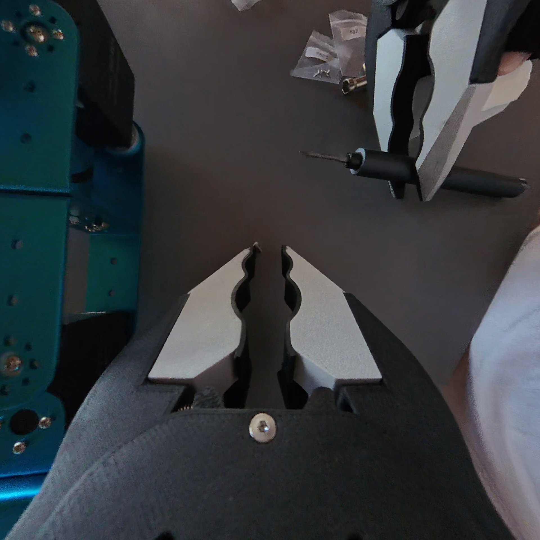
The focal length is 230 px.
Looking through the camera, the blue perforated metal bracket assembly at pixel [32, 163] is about 71mm away.
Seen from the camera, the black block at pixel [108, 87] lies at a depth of 97mm.
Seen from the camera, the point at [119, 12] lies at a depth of 181mm.
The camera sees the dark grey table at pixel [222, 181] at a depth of 164mm.
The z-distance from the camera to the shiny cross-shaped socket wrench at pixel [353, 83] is 188mm.
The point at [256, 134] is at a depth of 175mm.
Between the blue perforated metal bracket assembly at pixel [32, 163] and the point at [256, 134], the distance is 142mm.
